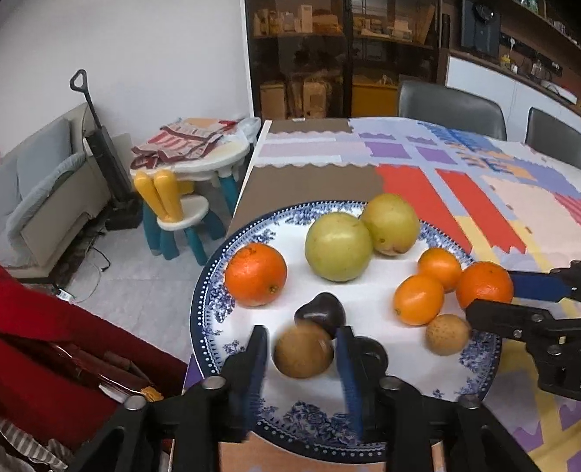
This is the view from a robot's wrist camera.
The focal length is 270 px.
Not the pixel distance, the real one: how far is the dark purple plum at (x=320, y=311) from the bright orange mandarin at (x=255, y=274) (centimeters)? roughly 4.4 cm
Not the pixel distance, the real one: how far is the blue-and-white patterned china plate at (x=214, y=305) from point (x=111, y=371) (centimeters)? roughly 12.8 cm
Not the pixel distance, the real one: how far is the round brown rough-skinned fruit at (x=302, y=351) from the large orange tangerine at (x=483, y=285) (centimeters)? roughly 10.9 cm
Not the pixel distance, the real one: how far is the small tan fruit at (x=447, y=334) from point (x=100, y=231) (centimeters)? roughly 203.0 cm
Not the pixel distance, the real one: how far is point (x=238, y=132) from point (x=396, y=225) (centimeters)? roughly 111.6 cm
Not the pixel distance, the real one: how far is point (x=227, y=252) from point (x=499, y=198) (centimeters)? roughly 35.4 cm
